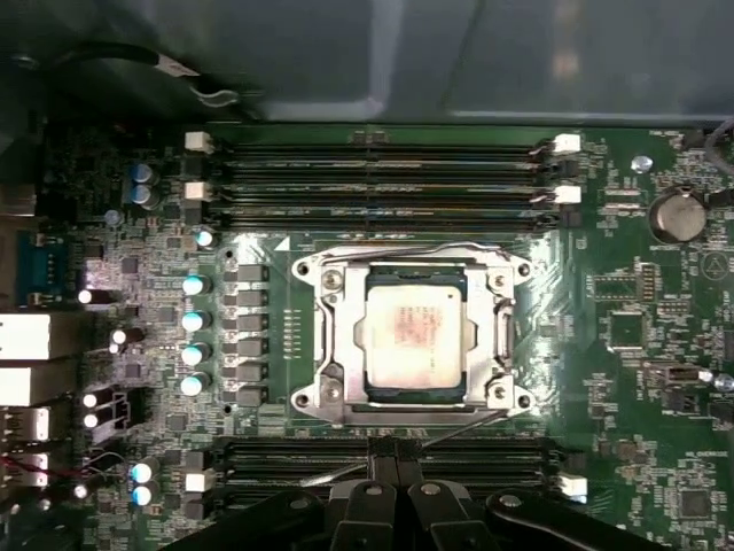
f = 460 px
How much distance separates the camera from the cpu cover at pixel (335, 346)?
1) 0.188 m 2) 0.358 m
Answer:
1
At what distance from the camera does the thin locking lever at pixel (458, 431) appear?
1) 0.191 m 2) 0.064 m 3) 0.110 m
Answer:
1
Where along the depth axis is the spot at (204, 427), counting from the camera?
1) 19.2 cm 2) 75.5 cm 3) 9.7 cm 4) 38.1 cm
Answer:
1
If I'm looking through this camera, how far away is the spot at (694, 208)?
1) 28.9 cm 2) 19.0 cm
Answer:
2
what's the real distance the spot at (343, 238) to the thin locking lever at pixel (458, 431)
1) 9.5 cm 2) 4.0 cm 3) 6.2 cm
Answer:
1
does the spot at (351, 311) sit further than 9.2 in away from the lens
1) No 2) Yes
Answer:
1
